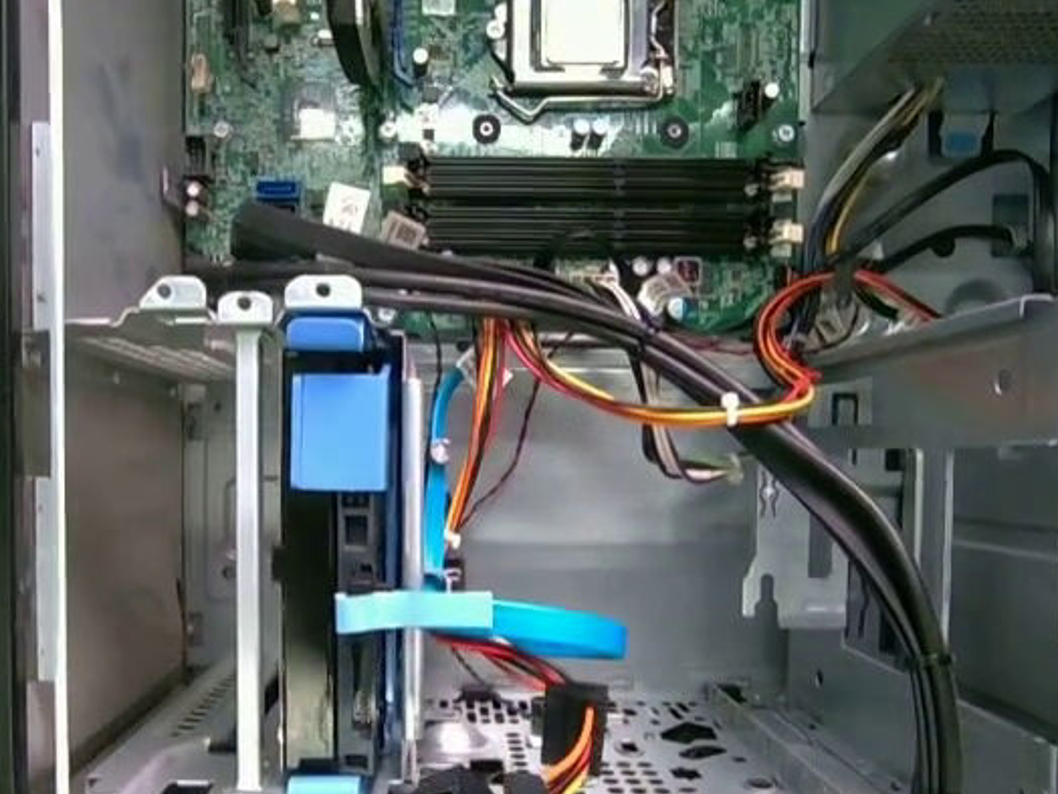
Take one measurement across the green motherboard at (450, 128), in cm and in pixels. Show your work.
Physical size: about 24.6 cm
Edge pixels: (186, 128), (798, 128)
Size in the image = 798 - 186 = 612 px
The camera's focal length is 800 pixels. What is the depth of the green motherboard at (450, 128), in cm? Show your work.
Distance from the camera = focal length * physical size / size in the image = 800 * 24.6 / 612 = 32.2 cm
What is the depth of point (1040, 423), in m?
0.189
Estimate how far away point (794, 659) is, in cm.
32.2
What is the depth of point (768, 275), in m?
0.320
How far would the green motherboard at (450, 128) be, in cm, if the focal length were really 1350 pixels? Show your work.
Distance from the camera = focal length * physical size / size in the image = 1350 * 24.6 / 612 = 54.3 cm
